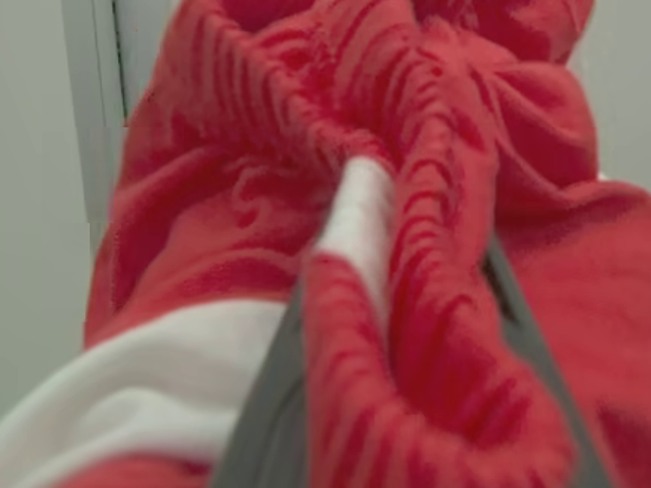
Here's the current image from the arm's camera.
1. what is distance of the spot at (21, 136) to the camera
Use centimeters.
48.6 cm
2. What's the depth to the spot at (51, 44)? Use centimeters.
47.9 cm
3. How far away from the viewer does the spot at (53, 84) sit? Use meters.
0.486 m
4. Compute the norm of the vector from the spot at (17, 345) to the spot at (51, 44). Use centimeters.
19.9 cm
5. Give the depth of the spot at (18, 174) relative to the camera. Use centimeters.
49.1 cm
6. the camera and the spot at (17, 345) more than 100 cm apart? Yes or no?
no
